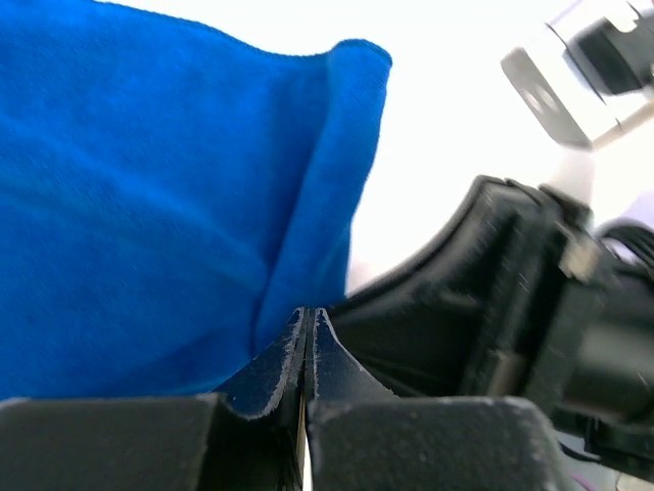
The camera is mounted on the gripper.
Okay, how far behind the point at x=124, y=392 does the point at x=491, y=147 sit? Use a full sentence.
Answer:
Measured from the camera, the point at x=491, y=147 sits behind the point at x=124, y=392 by 22.4 cm.
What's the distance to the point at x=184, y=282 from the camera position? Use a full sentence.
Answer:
The photo places the point at x=184, y=282 at a depth of 15.7 cm.
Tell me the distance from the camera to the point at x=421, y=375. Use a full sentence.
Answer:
The camera is separated from the point at x=421, y=375 by 15.5 cm.
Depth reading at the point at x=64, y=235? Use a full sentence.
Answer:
Measured from the camera, the point at x=64, y=235 is 13.1 cm away.
